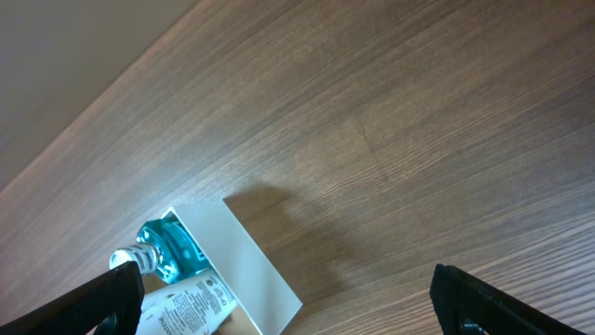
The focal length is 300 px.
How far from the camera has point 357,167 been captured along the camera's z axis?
0.377 metres

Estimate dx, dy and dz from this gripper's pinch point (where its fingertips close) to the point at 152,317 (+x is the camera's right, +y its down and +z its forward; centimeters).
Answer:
(-12.5, 9.8, 16.7)

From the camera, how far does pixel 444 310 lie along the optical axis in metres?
0.090

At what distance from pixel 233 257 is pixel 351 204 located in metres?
0.163

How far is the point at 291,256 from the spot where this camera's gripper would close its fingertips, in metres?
0.322

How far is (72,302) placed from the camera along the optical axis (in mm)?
63

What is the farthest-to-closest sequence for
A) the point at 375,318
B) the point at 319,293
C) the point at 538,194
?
the point at 319,293 > the point at 375,318 > the point at 538,194

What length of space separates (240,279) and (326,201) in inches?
5.60

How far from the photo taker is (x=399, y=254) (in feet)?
1.171

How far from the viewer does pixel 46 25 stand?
0.390m

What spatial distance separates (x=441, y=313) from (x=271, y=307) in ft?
1.016

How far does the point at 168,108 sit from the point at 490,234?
0.477m

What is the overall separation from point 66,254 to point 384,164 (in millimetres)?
597

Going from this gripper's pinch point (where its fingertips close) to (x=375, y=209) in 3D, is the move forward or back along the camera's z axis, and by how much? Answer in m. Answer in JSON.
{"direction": "forward", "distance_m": 0.274}

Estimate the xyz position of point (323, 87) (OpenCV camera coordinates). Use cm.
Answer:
(3.8, -10.3, 39.5)

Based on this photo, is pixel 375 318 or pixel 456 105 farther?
pixel 375 318

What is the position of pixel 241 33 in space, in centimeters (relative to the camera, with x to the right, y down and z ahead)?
(-7.9, -19.6, 44.2)

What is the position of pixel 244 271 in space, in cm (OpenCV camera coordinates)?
(-6.2, 13.1, 37.6)

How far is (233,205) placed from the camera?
438mm

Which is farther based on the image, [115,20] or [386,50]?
[115,20]

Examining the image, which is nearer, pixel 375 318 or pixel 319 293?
pixel 375 318

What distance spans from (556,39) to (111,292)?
426 millimetres

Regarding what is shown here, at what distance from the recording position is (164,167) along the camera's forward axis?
19.13 inches

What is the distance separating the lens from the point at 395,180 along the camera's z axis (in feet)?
1.184

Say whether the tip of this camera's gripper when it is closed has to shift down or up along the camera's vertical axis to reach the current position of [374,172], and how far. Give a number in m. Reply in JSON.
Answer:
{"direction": "up", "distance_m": 0.027}

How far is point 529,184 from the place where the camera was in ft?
1.029

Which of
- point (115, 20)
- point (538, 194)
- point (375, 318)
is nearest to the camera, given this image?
point (538, 194)
